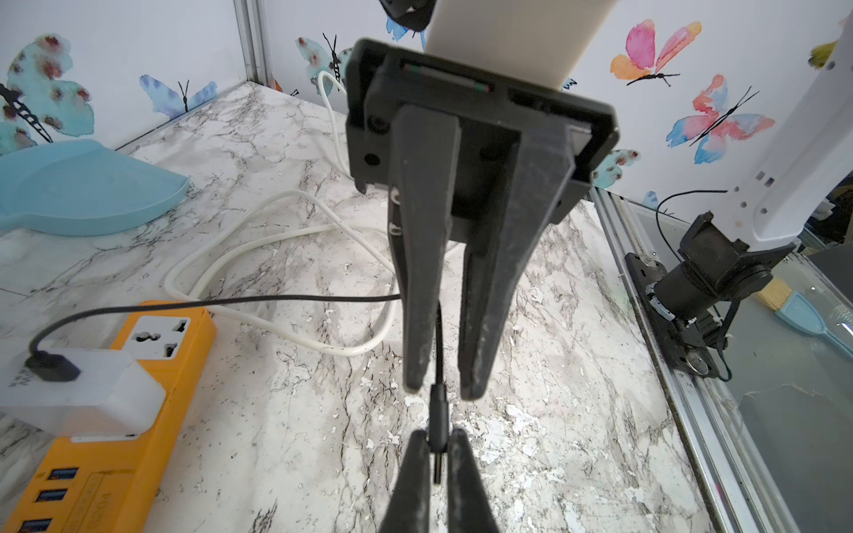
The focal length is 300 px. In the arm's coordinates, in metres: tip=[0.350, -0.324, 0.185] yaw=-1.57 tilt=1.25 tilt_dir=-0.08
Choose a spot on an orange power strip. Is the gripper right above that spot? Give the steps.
Orange power strip: at (93, 487)
Going straight down, the gripper lands at: (375, 518)
Error right in the image ≈ -0.164 m
Error up in the image ≈ 0.006 m
Image right, in the arm's axes = (cos(yaw), sin(yaw)) = (cos(-1.57), sin(-1.57)) = (0.001, -1.000)
Image up, in the arm's axes = (-sin(yaw), cos(yaw)) = (1.000, 0.001)
Move = error right * image right + error up * image up = -0.164 * (0.001, -1.000) + 0.006 * (1.000, 0.001) = (0.006, 0.164) m
New position = tip + move = (0.350, -0.324) + (0.006, 0.164) = (0.356, -0.160) m
Distance to move = sqrt(0.006^2 + 0.164^2) = 0.164 m
Lined up (within 0.02 m)? 0.164 >= 0.02, so no
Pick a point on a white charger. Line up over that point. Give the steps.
White charger: at (105, 406)
Going straight down, the gripper lands at: (375, 518)
Error right in the image ≈ -0.154 m
Error up in the image ≈ 0.032 m
Image right, in the arm's axes = (cos(yaw), sin(yaw)) = (cos(-1.57), sin(-1.57)) = (0.001, -1.000)
Image up, in the arm's axes = (-sin(yaw), cos(yaw)) = (1.000, 0.001)
Move = error right * image right + error up * image up = -0.154 * (0.001, -1.000) + 0.032 * (1.000, 0.001) = (0.032, 0.154) m
New position = tip + move = (0.350, -0.324) + (0.032, 0.154) = (0.382, -0.170) m
Distance to move = sqrt(0.032^2 + 0.154^2) = 0.157 m
Already lined up (within 0.02 m)? 0.157 >= 0.02, so no
